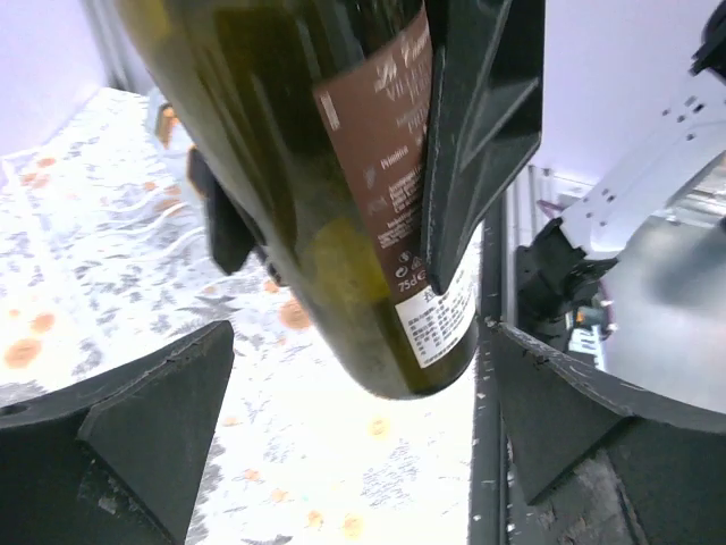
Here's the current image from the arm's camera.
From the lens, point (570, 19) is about 0.613 metres away.
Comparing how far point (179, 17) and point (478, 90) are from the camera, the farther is point (478, 90).
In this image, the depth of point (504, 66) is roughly 0.143 metres.
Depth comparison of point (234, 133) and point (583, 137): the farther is point (583, 137).
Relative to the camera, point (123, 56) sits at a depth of 0.781 metres.
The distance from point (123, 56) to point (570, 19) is 0.740 metres.
